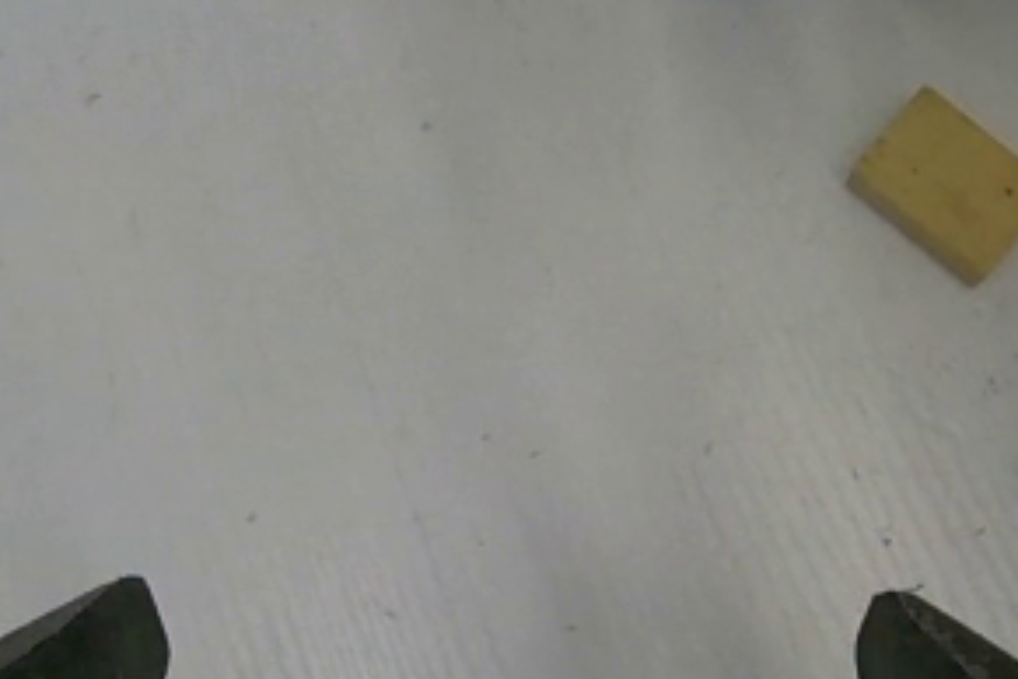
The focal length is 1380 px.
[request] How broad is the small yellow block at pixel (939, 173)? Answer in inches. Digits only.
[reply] 1.2
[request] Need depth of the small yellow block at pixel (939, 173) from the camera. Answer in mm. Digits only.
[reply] 254
